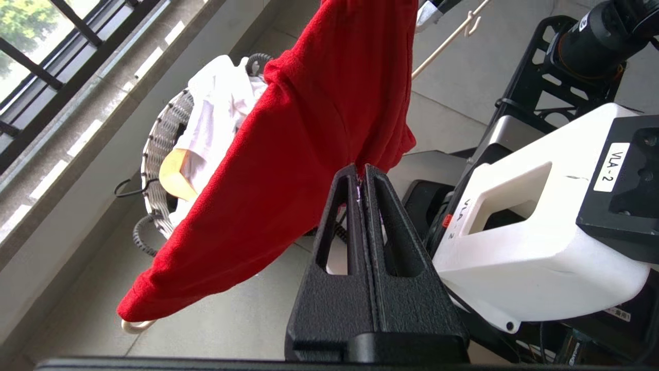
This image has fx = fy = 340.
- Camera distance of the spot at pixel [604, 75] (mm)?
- Depth: 501 millimetres.
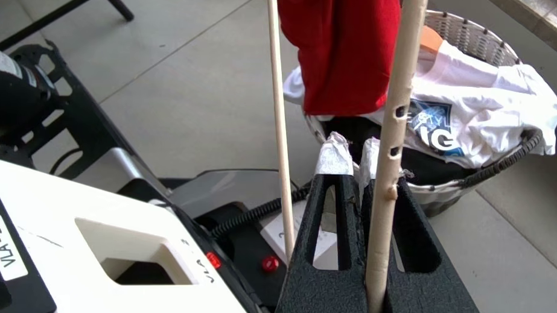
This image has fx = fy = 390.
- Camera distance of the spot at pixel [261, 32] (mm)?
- Depth: 1166 millimetres.
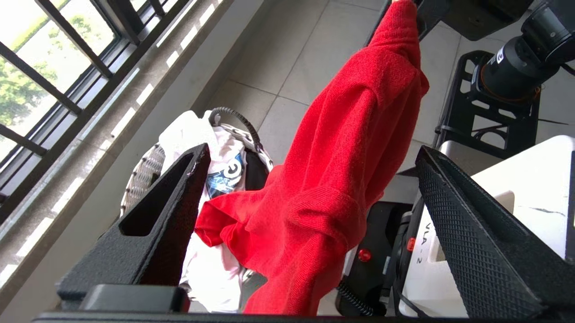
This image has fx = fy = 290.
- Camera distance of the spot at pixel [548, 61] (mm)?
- Depth: 427 millimetres.
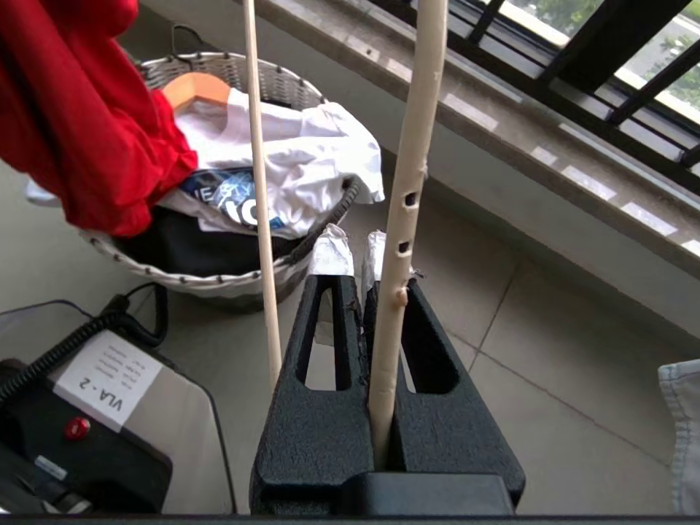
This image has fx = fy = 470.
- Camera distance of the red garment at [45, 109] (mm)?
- Depth: 360 millimetres.
